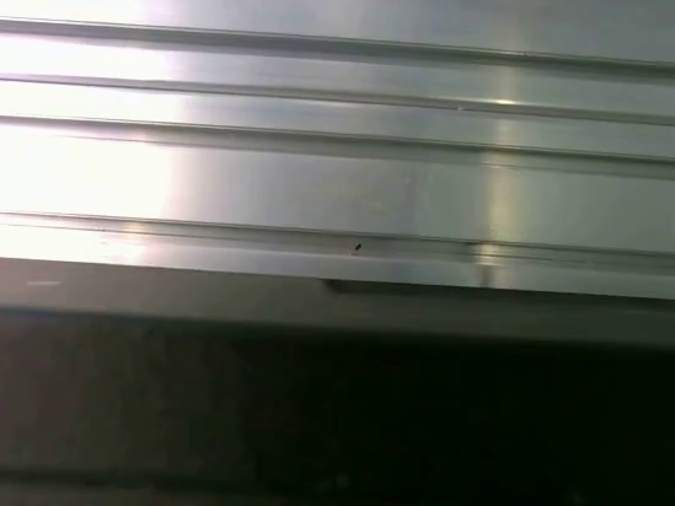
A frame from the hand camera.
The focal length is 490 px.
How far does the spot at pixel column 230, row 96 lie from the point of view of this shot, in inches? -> 7.5 in.
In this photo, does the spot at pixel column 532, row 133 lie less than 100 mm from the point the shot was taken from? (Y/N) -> N.
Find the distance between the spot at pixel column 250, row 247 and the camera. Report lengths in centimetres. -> 19.2 cm.
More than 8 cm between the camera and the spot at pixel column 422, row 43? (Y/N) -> Y.
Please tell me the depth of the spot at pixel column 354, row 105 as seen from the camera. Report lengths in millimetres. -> 192 mm.
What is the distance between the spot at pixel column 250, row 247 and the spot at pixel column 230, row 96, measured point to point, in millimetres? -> 60 mm.
